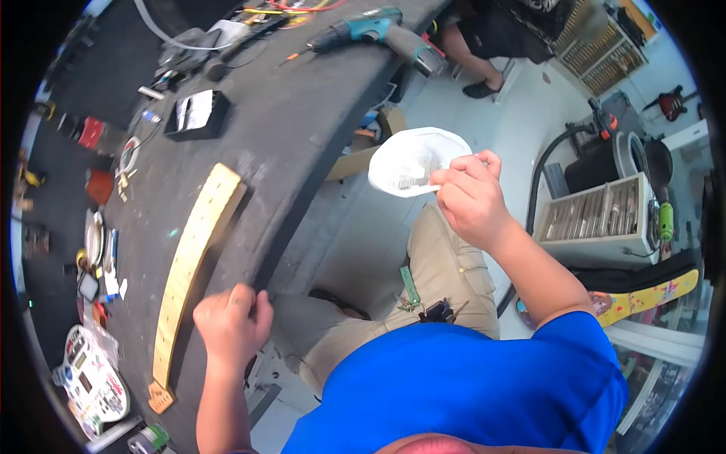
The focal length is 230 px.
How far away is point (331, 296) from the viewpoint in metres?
0.955

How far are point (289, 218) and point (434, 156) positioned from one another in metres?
0.253

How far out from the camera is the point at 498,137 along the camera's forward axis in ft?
3.742

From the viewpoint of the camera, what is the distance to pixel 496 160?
0.268 m

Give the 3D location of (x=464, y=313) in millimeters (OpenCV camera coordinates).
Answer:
(211, 189, 445)

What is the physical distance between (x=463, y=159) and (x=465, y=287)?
0.962ft

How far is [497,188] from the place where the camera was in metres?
0.274

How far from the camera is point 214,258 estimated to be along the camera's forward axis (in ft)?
0.935

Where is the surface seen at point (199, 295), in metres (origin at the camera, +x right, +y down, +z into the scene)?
(-0.259, 0.108, 0.278)

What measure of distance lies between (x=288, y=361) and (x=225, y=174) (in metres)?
0.459

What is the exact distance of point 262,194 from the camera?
0.979 ft

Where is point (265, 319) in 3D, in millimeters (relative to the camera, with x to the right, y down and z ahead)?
(-138, 127, 276)

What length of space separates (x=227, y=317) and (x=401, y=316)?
361 millimetres

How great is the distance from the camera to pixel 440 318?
44.2cm

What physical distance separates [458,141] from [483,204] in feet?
0.313

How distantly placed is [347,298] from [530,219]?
102.9cm

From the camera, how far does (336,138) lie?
32.0 centimetres

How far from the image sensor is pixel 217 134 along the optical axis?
0.310 meters
